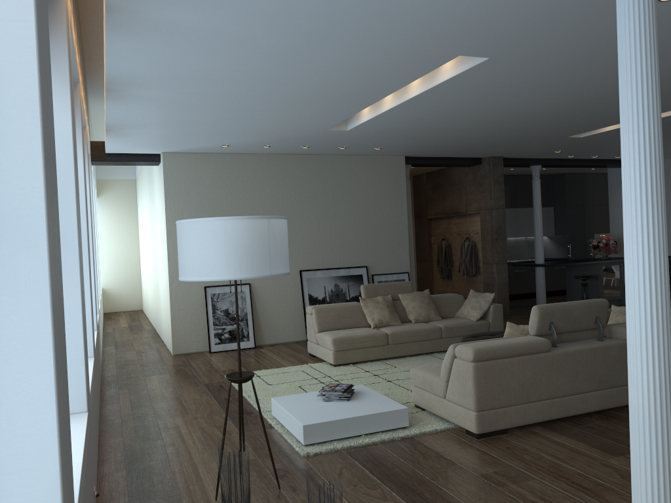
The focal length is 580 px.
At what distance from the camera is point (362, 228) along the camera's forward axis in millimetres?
9701

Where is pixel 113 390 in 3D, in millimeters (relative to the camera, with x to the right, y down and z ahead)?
(-2513, 1570, 6583)

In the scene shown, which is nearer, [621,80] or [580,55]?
[621,80]

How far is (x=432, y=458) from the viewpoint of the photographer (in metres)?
4.07

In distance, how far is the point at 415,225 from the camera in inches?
525

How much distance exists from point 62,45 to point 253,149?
5.47 metres

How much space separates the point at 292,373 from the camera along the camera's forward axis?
6870 millimetres

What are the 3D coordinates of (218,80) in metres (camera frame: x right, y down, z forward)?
(-1.01, -1.48, 5.01)

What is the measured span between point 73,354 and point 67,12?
1.89 m

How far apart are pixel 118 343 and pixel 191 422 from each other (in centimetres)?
534

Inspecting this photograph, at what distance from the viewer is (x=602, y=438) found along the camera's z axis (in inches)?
170

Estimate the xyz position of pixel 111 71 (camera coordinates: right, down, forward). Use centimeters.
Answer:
(-179, -144, 464)

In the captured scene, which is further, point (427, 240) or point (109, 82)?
point (427, 240)

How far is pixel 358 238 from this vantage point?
31.8ft

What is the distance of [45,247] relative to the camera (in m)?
1.49

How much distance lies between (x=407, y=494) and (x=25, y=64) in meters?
3.08

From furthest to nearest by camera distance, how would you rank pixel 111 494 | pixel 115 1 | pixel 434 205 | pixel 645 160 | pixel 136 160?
pixel 434 205
pixel 136 160
pixel 111 494
pixel 115 1
pixel 645 160

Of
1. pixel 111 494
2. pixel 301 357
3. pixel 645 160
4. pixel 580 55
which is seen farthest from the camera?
pixel 301 357

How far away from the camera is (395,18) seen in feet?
12.5

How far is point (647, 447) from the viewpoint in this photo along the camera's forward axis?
2.48m

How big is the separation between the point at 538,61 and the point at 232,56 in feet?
8.37

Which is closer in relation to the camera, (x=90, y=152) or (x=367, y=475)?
(x=367, y=475)

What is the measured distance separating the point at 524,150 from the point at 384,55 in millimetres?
6229
